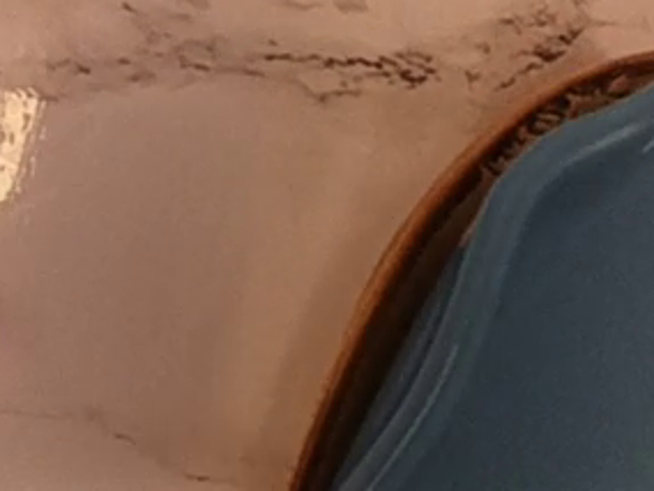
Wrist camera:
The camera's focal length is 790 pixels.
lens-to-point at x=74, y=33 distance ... 0.12 meters
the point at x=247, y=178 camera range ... 0.13 meters
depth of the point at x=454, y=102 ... 0.14 meters
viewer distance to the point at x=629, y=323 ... 0.12 meters
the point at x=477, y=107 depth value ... 0.14 meters
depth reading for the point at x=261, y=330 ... 0.13 meters
